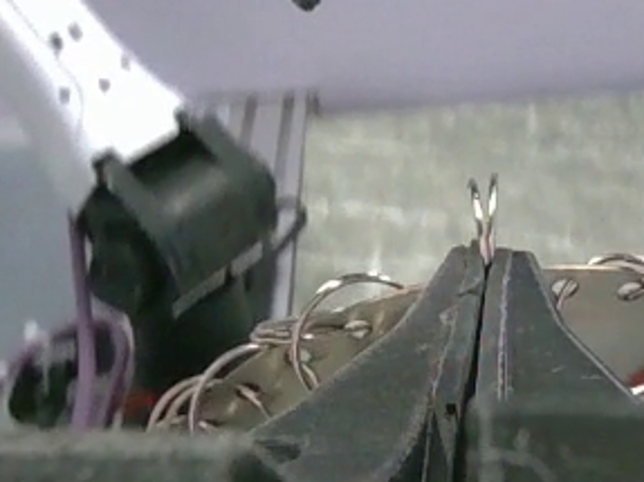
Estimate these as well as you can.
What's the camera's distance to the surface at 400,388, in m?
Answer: 0.091 meters
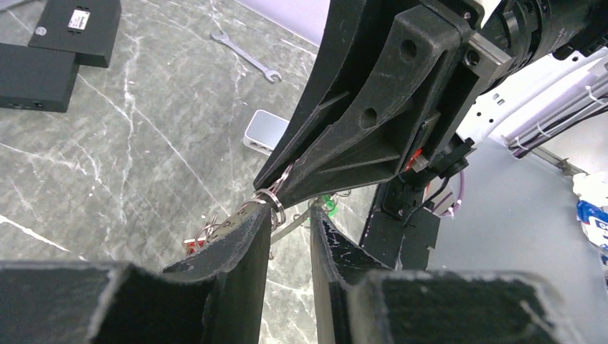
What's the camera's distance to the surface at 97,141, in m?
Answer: 0.438 meters
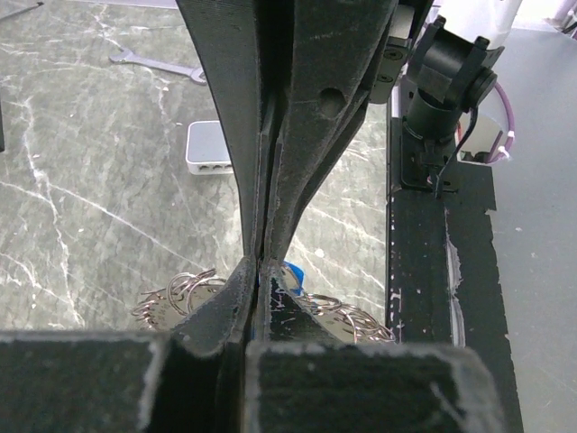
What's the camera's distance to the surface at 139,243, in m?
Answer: 0.433 meters
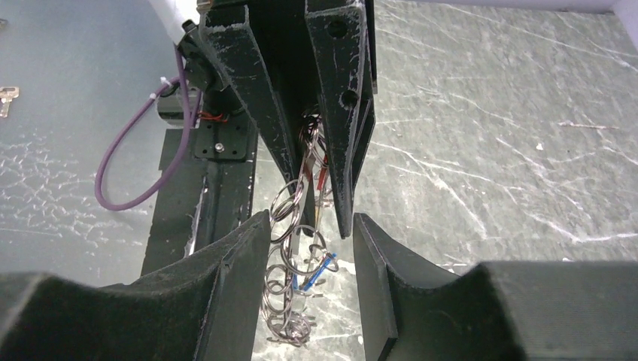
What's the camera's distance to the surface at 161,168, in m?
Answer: 0.435 meters
